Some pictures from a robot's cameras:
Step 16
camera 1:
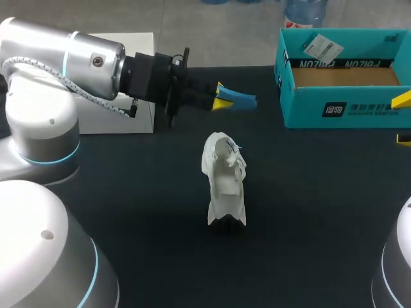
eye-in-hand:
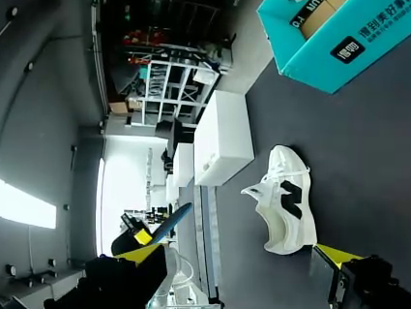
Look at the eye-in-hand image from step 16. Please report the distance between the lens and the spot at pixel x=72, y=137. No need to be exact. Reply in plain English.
Depth: 4.5 m.
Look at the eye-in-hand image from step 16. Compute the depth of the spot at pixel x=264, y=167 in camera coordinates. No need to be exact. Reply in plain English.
0.7 m.
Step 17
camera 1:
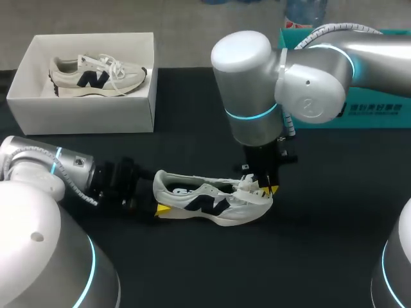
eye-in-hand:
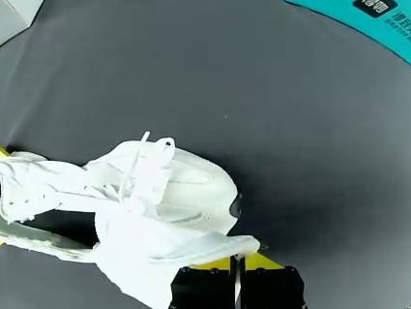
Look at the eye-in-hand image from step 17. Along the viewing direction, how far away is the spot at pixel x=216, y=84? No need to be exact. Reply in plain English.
Depth: 0.2 m.
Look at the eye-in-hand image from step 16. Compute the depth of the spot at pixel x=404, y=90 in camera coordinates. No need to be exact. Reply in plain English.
The depth is 0.2 m.
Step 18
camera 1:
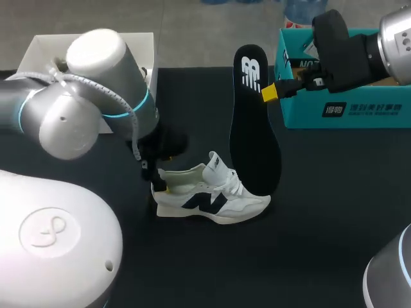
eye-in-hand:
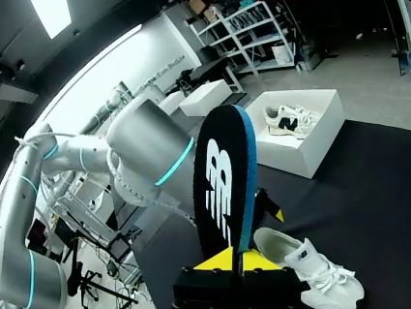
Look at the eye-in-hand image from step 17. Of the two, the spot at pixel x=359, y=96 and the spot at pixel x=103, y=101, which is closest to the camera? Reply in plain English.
Pretty sure it's the spot at pixel x=103, y=101.
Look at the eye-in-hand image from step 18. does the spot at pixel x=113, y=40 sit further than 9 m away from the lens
no
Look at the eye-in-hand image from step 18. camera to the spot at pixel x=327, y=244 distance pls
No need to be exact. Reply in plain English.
0.4 m, roughly.
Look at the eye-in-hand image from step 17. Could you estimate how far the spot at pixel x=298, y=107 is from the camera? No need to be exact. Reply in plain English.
Close to 0.2 m.
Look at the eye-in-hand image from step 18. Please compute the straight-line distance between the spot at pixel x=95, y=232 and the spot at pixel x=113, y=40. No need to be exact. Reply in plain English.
Somewhere around 4.0 m.
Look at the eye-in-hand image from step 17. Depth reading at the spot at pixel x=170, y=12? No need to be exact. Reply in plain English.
Somewhere near 0.2 m.
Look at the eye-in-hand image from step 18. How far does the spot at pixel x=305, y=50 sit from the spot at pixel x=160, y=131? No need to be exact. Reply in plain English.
They're about 3.4 m apart.
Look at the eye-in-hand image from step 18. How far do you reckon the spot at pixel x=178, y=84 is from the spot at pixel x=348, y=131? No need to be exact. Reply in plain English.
Around 3.5 m, point to point.
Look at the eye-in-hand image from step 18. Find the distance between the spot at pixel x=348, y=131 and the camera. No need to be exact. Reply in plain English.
That's 0.6 m.
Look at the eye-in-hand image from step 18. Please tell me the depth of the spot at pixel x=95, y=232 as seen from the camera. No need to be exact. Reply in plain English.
Approximately 1.8 m.
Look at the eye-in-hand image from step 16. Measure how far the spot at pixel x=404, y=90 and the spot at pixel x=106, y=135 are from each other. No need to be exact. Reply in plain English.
5.8 m
